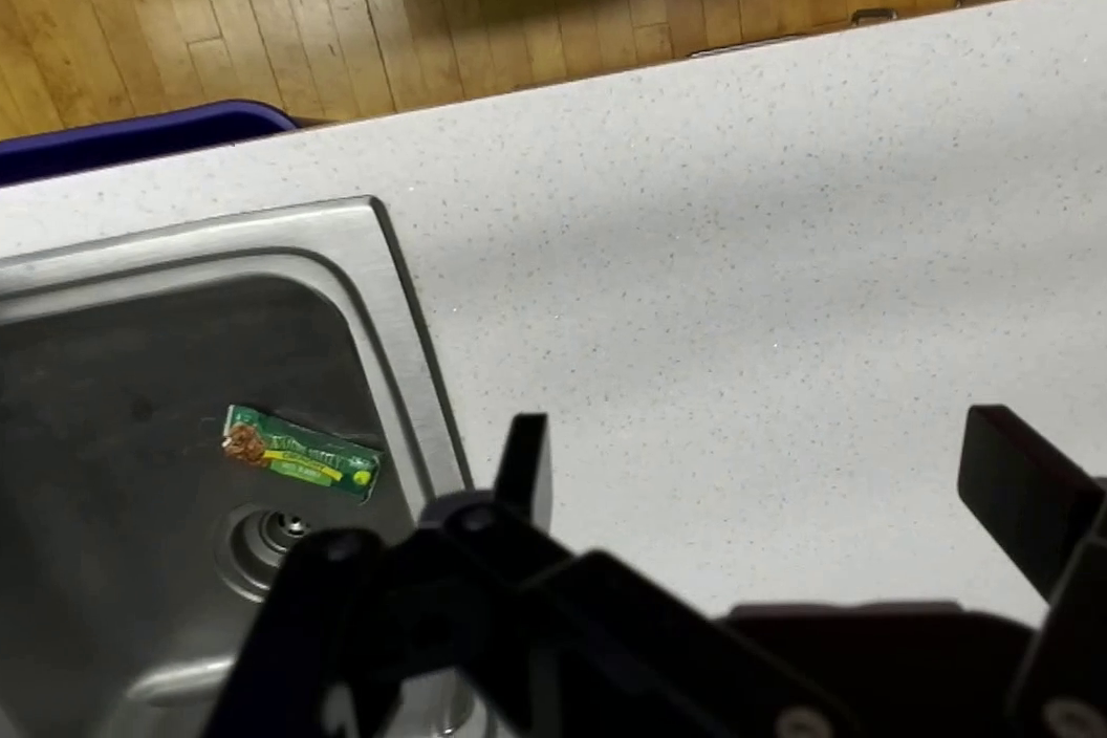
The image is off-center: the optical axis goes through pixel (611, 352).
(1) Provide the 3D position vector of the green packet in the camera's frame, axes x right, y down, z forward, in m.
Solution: -0.292, 0.077, 0.647
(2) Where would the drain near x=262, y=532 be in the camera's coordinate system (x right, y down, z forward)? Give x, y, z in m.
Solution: -0.341, 0.176, 0.748
